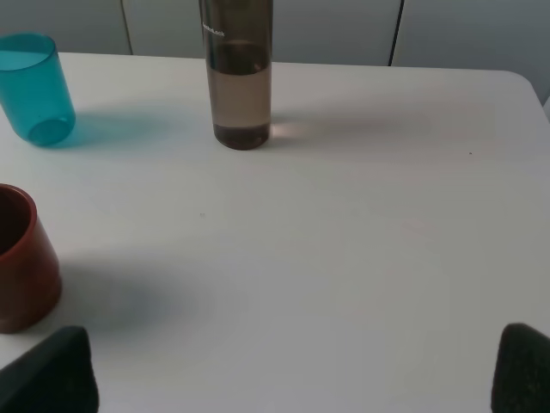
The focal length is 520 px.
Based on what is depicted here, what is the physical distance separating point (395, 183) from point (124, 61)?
0.368 m

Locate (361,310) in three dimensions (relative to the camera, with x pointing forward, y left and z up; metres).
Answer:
(0.417, -0.067, -0.081)

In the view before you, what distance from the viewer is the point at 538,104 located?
24.12 inches

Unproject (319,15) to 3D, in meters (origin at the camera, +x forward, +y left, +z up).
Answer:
(0.731, -0.059, 0.267)

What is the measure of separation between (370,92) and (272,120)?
5.12 inches

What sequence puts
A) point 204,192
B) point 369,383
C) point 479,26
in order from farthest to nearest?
point 479,26
point 204,192
point 369,383

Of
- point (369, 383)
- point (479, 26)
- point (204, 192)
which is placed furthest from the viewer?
point (479, 26)

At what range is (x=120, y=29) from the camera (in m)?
0.772

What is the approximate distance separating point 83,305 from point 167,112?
25.4cm

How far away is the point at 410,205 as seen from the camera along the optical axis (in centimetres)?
49.9

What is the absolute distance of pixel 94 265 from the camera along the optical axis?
43.8 centimetres

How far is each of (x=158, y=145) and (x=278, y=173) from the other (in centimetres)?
13.0

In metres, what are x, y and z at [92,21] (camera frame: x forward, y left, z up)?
(0.764, 0.267, 0.270)

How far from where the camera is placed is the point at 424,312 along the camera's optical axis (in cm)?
41.7

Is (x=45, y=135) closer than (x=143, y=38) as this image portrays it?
Yes

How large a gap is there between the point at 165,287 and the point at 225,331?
0.065 meters

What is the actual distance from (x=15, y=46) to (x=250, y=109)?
236 mm

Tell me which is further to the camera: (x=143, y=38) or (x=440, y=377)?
(x=143, y=38)

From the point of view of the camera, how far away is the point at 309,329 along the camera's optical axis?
0.403m

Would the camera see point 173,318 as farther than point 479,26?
No

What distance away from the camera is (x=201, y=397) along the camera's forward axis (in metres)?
0.364

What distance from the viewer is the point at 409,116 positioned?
1.951 ft

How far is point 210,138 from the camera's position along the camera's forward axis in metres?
0.558
